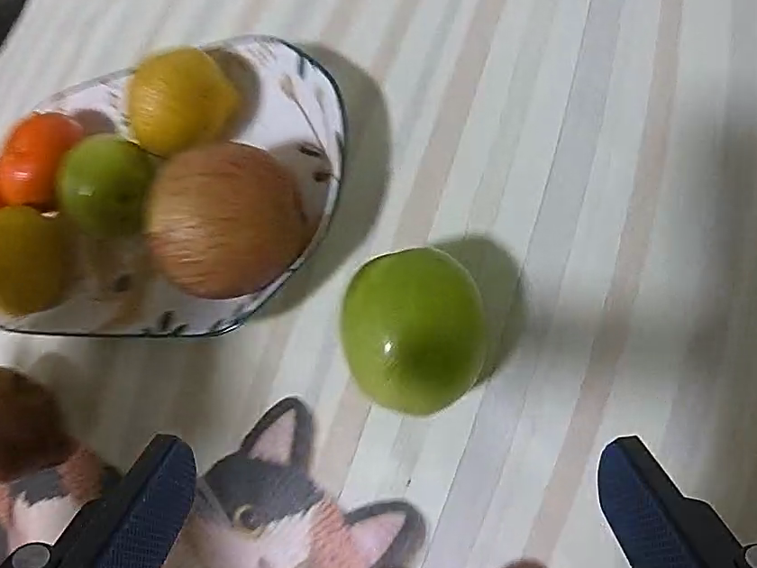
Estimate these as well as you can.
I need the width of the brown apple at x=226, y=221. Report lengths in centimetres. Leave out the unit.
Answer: 7
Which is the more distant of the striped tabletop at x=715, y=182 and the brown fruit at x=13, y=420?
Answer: brown fruit
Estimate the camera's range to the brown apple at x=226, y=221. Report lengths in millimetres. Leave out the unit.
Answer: 204
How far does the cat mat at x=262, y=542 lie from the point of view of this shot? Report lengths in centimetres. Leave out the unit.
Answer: 24
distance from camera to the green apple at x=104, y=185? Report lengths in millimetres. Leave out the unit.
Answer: 245
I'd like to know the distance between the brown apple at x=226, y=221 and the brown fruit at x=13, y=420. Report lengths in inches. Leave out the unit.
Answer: 7
